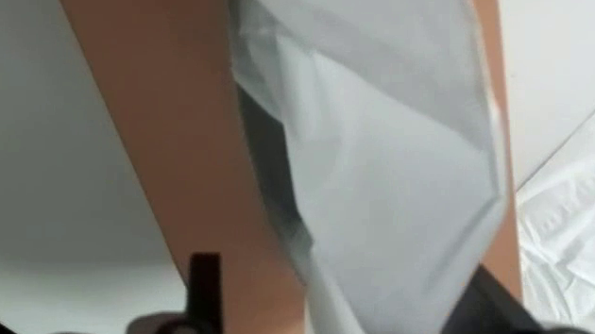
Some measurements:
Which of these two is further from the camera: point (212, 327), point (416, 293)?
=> point (416, 293)
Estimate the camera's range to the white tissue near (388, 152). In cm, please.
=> 15.6
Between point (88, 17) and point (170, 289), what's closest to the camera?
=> point (88, 17)
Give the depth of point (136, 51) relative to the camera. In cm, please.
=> 19.4
